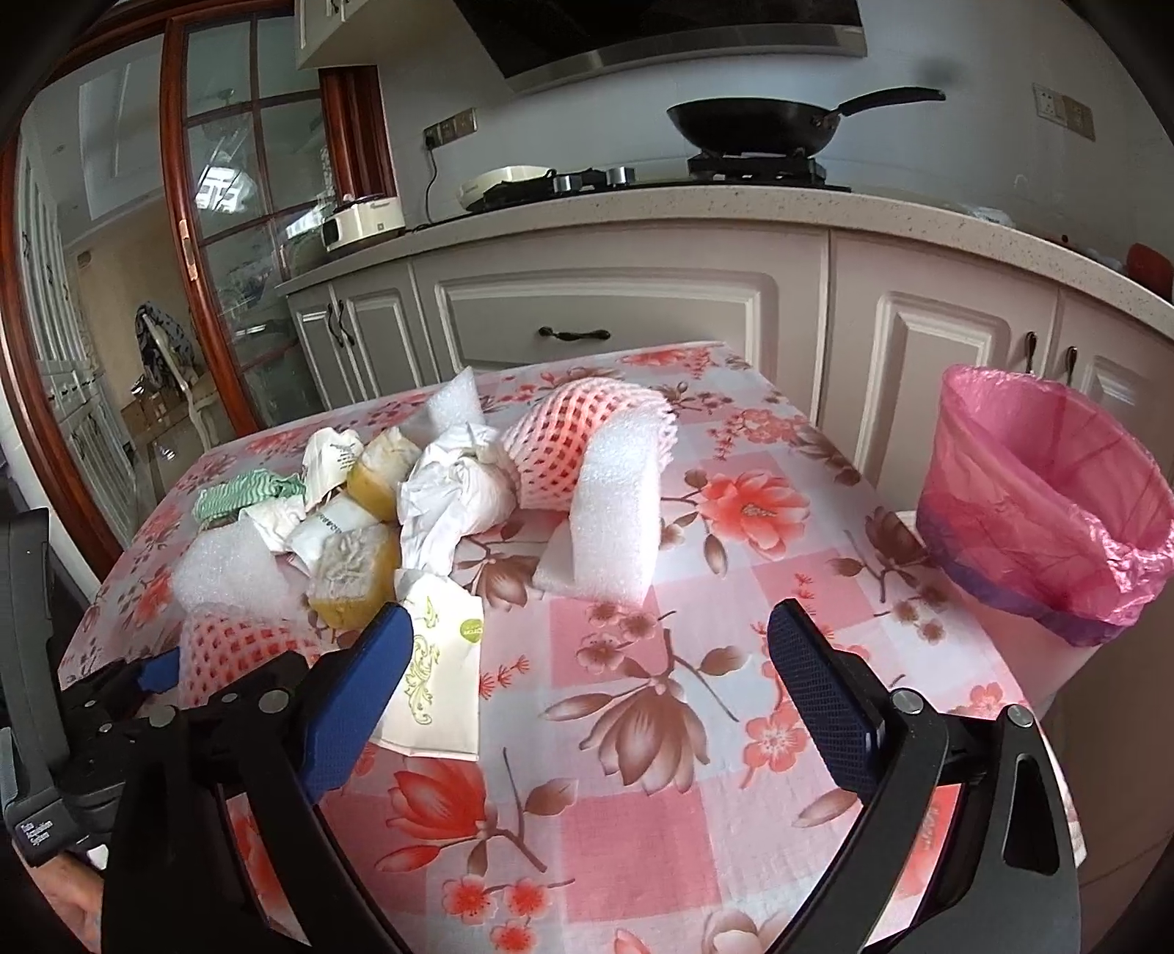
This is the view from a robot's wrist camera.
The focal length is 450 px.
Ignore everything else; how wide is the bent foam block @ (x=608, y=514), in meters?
0.04 m
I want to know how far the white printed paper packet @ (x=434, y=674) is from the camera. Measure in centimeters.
17 cm
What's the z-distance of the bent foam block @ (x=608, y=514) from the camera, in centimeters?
20 cm
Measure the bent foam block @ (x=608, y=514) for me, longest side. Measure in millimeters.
102 mm
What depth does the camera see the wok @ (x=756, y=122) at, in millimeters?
484 mm
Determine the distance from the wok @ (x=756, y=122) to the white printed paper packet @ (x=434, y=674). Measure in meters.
0.77 m
